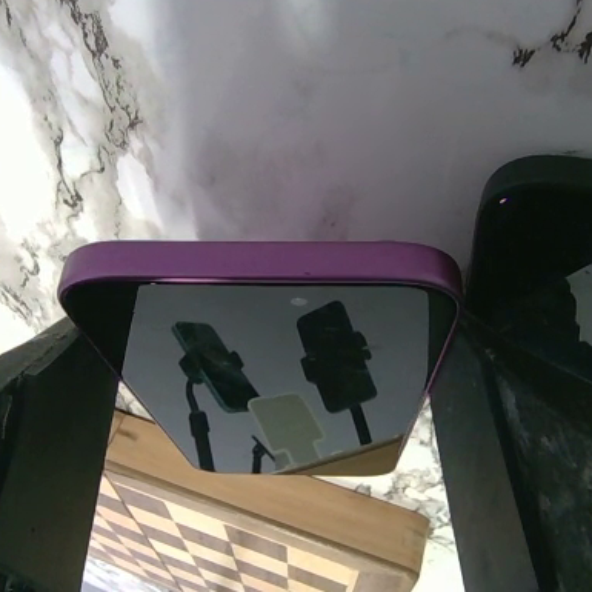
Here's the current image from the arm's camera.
Input: How far from the tips of my gripper is the phone near column 220, row 365, in cm?
Output: 2.4 cm
